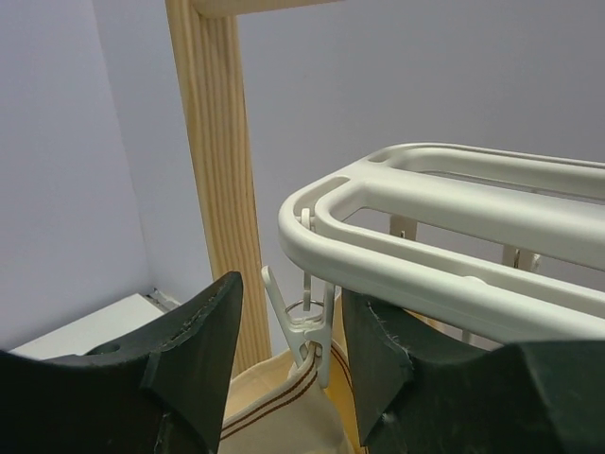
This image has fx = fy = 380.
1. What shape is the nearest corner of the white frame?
Rounded, a smooth curve
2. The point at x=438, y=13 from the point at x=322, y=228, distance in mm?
305
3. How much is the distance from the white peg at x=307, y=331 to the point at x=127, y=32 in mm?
719
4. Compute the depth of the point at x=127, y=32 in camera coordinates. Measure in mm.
657
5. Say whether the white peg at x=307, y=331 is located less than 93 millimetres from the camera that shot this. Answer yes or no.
no
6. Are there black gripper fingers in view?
Yes, at the bottom
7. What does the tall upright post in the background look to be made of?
It looks like light-coloured wood with visible grain.
